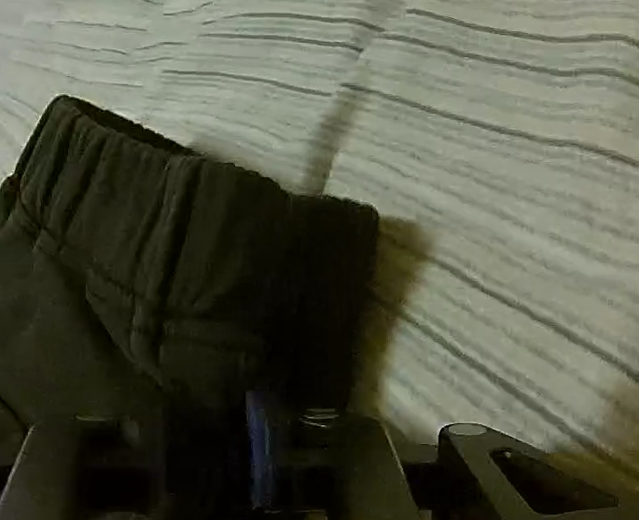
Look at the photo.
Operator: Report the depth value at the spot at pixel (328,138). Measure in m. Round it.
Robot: 0.23
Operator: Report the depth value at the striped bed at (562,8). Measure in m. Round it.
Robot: 0.17
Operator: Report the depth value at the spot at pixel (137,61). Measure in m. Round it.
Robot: 0.41
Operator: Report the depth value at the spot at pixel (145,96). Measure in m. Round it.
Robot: 0.37
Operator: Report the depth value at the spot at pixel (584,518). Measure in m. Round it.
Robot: 0.07
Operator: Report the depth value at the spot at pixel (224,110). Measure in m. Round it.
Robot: 0.29
